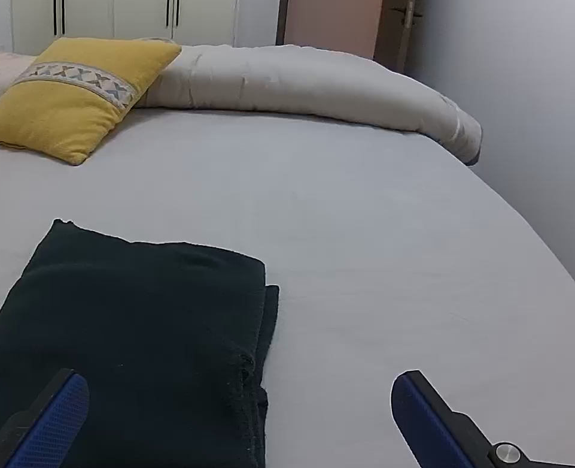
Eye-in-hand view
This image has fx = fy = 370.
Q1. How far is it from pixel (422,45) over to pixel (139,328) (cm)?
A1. 224.1 cm

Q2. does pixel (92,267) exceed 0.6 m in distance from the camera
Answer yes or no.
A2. no

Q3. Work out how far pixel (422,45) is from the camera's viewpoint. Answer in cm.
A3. 190.6 cm

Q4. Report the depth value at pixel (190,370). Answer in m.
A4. 0.231 m

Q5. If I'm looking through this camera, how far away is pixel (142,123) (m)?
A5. 0.749 m

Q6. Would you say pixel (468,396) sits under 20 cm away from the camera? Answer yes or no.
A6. no

